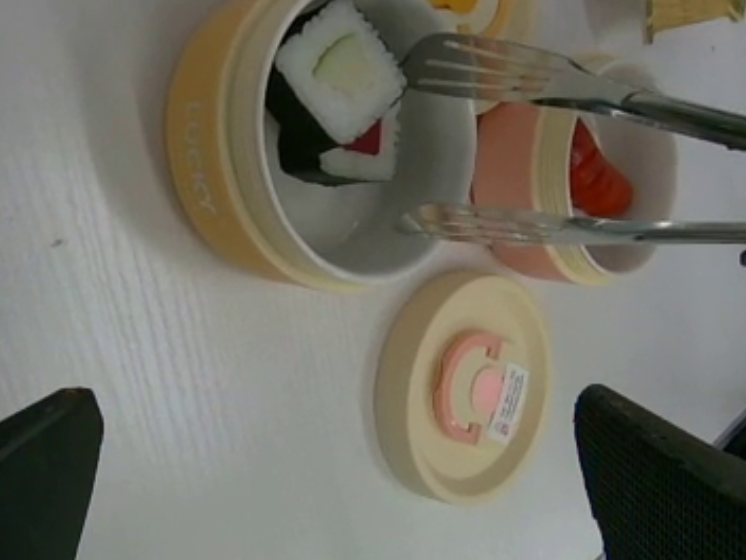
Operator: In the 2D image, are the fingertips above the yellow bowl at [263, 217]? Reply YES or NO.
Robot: NO.
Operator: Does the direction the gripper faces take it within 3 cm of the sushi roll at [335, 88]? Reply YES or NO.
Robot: NO
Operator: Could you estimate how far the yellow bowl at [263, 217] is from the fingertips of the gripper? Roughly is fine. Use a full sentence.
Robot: The yellow bowl at [263, 217] lies roughly 13 cm from the fingertips.
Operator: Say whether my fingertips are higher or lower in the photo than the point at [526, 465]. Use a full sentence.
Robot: The fingertips are higher in the photo.
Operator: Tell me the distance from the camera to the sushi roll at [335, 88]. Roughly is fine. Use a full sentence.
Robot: From the lens, the sushi roll at [335, 88] is about 29 cm away.
